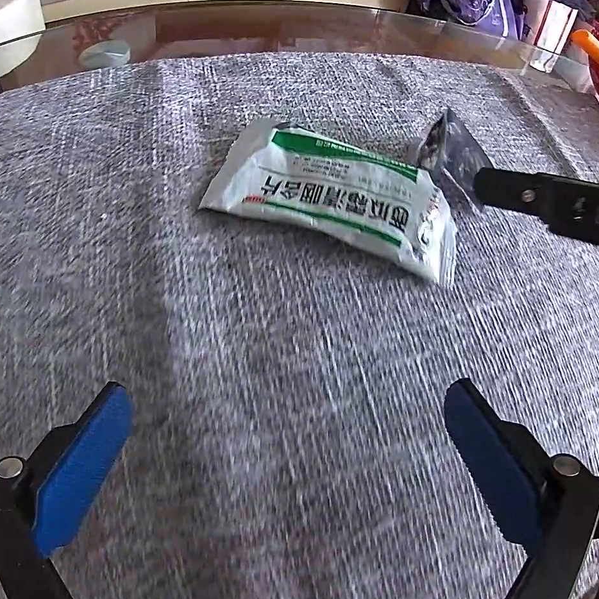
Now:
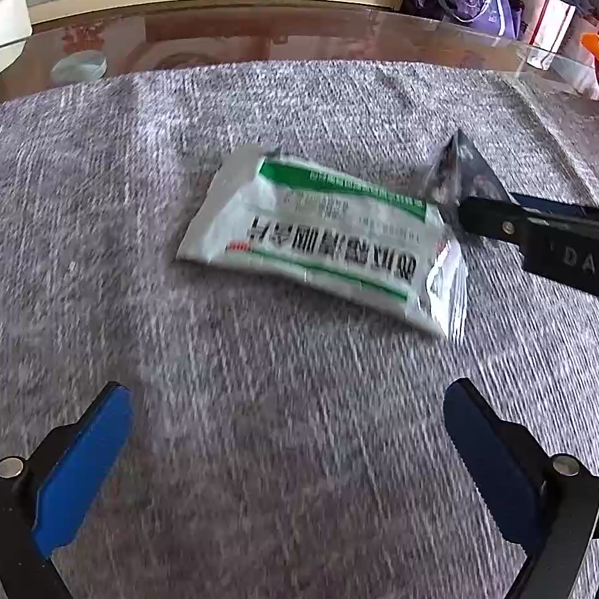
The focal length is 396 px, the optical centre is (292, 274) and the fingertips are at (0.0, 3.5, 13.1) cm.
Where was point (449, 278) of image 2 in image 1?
[439, 232]
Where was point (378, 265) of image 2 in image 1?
[375, 215]
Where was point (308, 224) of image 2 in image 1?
[315, 181]
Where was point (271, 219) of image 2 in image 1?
[282, 178]
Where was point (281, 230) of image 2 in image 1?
[291, 186]
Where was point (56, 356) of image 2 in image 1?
[87, 292]
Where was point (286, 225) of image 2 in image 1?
[296, 182]
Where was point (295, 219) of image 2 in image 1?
[303, 178]
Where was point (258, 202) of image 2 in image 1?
[271, 164]
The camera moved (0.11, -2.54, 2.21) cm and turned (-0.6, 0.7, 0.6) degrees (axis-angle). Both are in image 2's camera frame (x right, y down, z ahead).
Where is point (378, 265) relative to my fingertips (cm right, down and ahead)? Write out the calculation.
In image 1: (375, 215)
Lens distortion: small
With the camera's turn undone = (375, 215) rotated by (0.6, -0.7, -0.6) degrees = (369, 210)
Disparity in y = 210 - 265 = -55 px
Pixels from centre = 210 - 274 = -64 px
Depth = (focal length * move down - pixels from centre * move ahead) / disparity = (396 * (-2.54) - (-64) * 2.21) / (-55) = (-1005.84 - (-141.44)) / (-55) = -864.4 / (-55) = 15.7 cm
Right of the camera = (x - centre x) * depth / focal length = (378 - 292) * 15.7 / 396 = 3.4 cm
Down from the camera = (y - centre y) * depth / focal length = (265 - 274) * 15.7 / 396 = -0.4 cm
From the fingertips = (right, down, depth) - fingertips = (3.4, -0.4, 15.7) - (0.0, 3.5, 13.1) = (3.4, -3.9, 2.6) cm
Between the fingers? no
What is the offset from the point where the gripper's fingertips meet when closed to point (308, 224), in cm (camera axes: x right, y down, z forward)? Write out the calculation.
In image 1: (315, 181)
Lens distortion: small
With the camera's turn undone = (315, 181) rotated by (0.6, -0.7, -0.6) degrees = (309, 176)
Disparity in y = 176 - 224 = -48 px
Pixels from centre = 176 - 274 = -98 px
Depth = (focal length * move down - pixels from centre * move ahead) / disparity = (396 * (-2.54) - (-98) * 2.21) / (-48) = (-1005.84 - (-216.58)) / (-48) = -789.26 / (-48) = 16.4 cm
Right of the camera = (x - centre x) * depth / focal length = (308 - 292) * 16.4 / 396 = 0.7 cm
Down from the camera = (y - centre y) * depth / focal length = (224 - 274) * 16.4 / 396 = -2.1 cm
From the fingertips = (right, down, depth) - fingertips = (0.7, -2.1, 16.4) - (0.0, 3.5, 13.1) = (0.7, -5.6, 3.3) cm
Between the fingers? no
